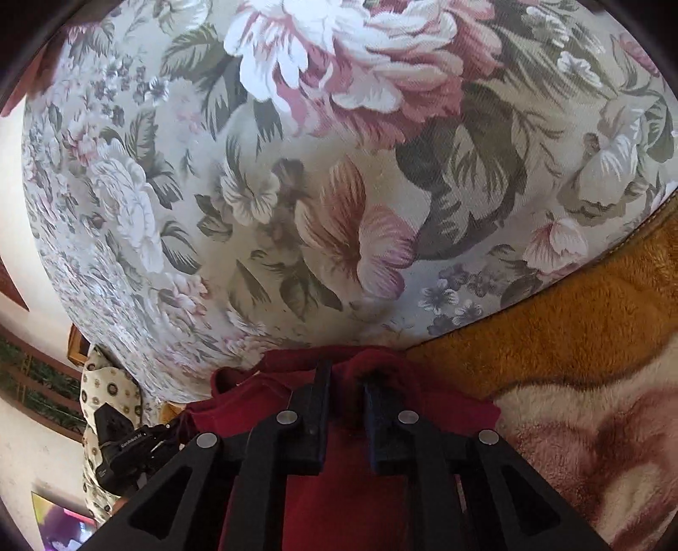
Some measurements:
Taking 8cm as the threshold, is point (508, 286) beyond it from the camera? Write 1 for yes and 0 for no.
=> 1
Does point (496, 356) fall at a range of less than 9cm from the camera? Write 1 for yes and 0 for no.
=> 0
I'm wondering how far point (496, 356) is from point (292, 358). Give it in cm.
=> ~15cm
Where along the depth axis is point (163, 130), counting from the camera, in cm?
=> ~11cm
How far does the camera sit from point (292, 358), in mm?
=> ~198mm
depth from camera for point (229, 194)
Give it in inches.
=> ~5in
